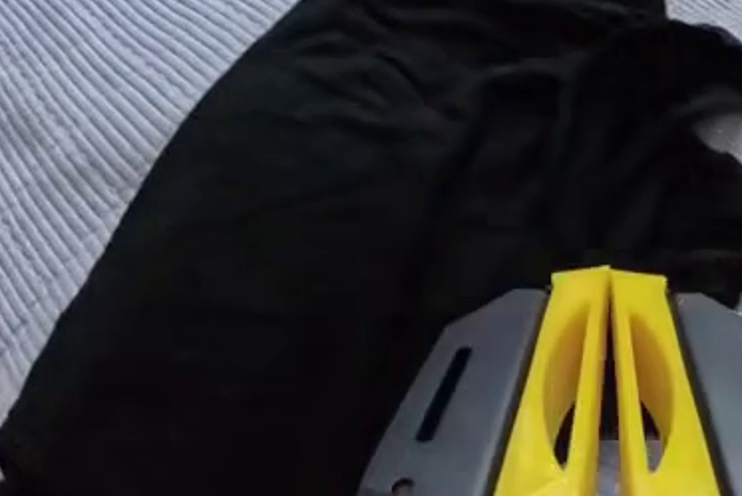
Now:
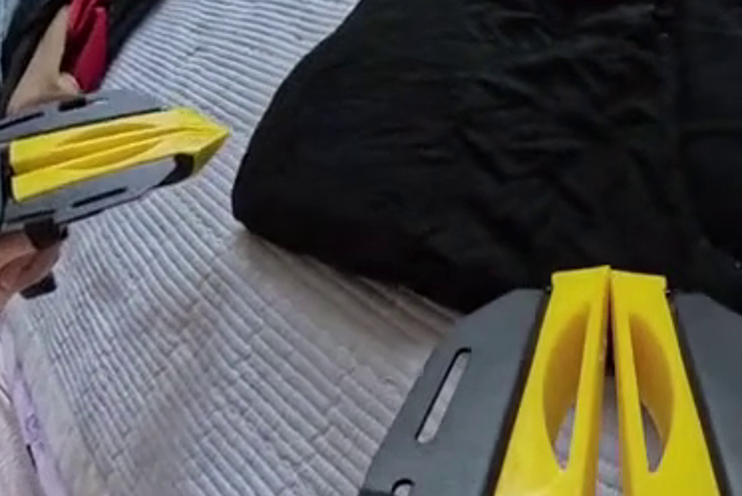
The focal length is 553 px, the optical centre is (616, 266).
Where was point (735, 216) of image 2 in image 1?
[707, 181]
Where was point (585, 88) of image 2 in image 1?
[594, 54]
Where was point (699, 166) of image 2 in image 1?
[683, 138]
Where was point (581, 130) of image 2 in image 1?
[590, 87]
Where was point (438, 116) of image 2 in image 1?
[459, 41]
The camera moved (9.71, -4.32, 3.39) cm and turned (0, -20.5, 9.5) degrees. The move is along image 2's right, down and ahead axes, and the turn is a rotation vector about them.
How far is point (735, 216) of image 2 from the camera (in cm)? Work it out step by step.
In image 1: (707, 181)
Lens distortion: small
Corrected for the turn = (707, 181) rotated by (0, 20.5, -9.5) degrees = (914, 136)
Parallax in x = 914 − 735 = 179 px
Pixels from centre = 914 − 616 = 298 px
Depth = (focal length × move right − pixels from centre × move ahead) ÷ parallax = (553 × 9.71 − 298 × 3.39) ÷ 179 = (5369.63 − 1010.22) ÷ 179 = 4359.41 ÷ 179 = 24.4 cm
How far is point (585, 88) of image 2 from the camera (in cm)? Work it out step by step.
In image 1: (594, 54)
Lens distortion: too large to triangulate
Estimated depth ≈ 28.2 cm
